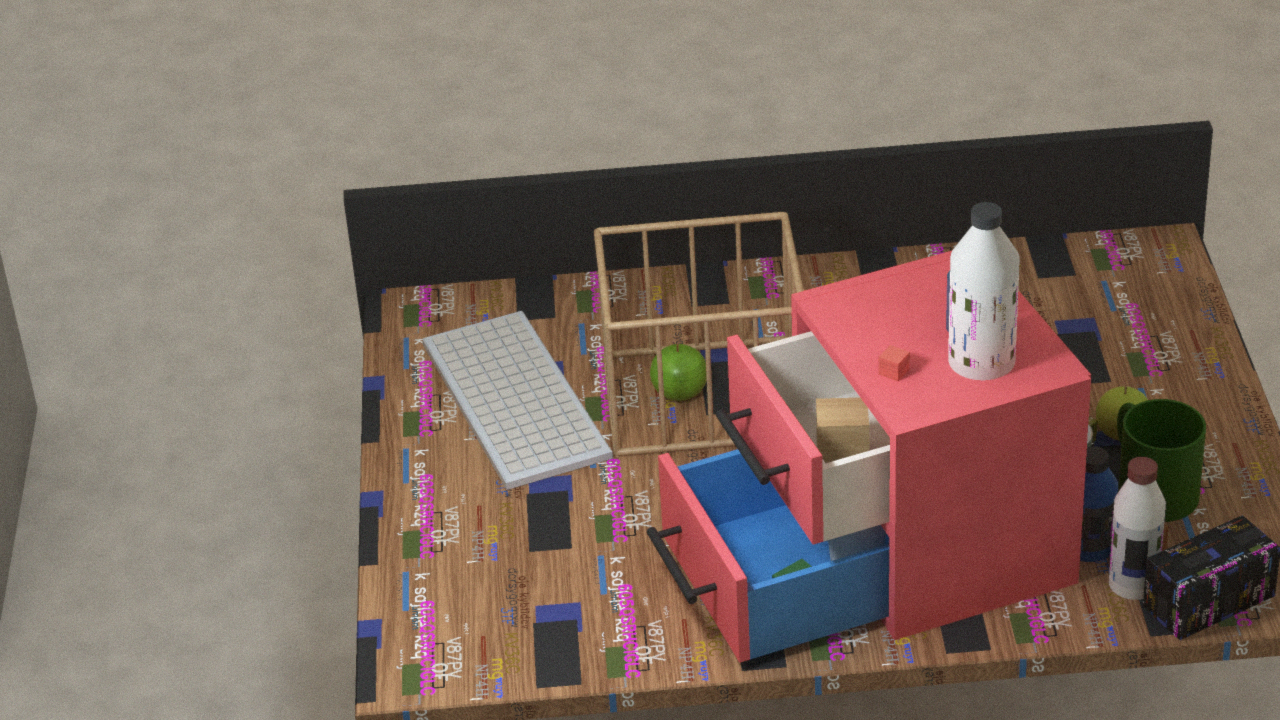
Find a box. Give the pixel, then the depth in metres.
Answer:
(1211,577), 2.830 metres

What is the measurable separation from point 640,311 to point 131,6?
2.231 metres

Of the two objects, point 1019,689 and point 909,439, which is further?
point 1019,689

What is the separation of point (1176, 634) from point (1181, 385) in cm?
43.0

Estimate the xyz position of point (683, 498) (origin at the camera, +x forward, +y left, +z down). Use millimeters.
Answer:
(2885, -46, 146)

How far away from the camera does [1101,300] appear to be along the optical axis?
131.29 inches

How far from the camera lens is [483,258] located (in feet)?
11.200

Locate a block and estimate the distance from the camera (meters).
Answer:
[841,427], 2.829 meters

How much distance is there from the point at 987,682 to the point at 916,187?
72.7 centimetres

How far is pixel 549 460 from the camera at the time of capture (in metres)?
3.120

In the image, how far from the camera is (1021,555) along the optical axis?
287.8 centimetres

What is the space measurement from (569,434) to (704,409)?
166mm

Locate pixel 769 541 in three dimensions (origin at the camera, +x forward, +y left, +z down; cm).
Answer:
(299.0, -14.2, 19.9)

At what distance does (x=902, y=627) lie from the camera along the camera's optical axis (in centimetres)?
287.4

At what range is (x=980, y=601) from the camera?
9.499 feet

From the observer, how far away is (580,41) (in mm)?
5080

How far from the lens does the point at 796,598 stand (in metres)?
2.824

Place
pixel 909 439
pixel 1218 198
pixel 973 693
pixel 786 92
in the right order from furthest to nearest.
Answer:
pixel 786 92
pixel 1218 198
pixel 973 693
pixel 909 439

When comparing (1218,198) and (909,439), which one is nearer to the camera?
(909,439)
